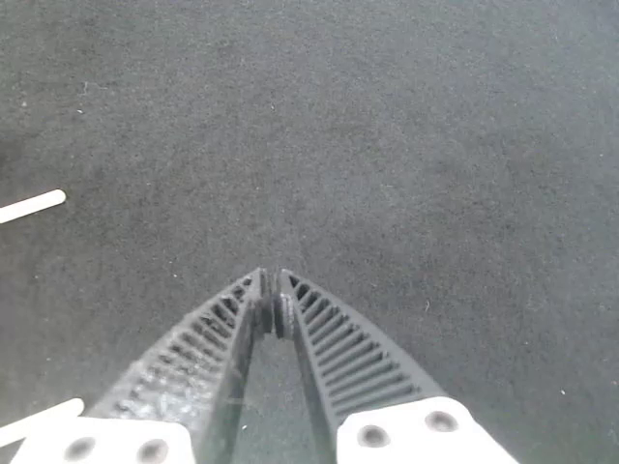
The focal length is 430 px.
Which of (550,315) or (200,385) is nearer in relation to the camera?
(200,385)

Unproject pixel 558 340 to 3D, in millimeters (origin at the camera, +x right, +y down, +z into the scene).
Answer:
(95, 43, 174)

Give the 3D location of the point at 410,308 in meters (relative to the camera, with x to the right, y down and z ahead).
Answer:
(0.037, 0.031, 0.178)

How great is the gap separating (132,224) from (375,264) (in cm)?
10.7

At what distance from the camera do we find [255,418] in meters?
0.16

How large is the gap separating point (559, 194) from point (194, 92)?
0.18m

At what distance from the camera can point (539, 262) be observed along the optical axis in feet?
0.61

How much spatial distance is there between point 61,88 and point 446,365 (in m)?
0.22

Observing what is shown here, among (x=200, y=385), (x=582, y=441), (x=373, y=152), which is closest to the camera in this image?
(x=200, y=385)

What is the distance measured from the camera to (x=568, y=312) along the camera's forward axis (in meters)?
0.18

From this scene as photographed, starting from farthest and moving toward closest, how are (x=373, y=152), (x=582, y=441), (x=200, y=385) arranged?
(x=373, y=152)
(x=582, y=441)
(x=200, y=385)

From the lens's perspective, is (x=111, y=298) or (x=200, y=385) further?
(x=111, y=298)

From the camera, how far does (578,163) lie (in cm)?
20.7

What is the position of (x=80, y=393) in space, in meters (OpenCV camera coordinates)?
(-0.089, 0.060, 0.163)

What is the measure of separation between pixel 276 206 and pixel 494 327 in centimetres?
10.4

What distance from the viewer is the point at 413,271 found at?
0.605ft

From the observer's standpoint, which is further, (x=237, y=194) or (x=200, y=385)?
(x=237, y=194)

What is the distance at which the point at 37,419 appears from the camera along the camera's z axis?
159 mm

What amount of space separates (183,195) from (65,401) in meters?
0.09

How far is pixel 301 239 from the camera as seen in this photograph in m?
0.19

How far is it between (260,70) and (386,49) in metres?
0.07

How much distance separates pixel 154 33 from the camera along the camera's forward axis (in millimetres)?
232

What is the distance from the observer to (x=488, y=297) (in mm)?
181
